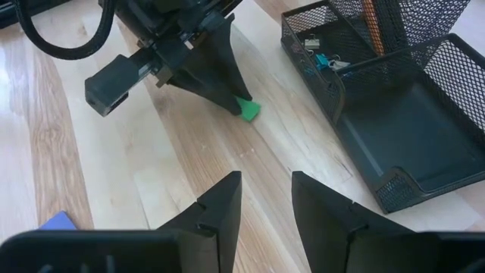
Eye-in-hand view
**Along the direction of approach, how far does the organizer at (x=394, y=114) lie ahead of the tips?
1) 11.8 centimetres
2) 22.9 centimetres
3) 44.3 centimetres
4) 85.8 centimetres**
1

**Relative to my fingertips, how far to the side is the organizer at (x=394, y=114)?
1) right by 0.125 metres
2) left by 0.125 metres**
1

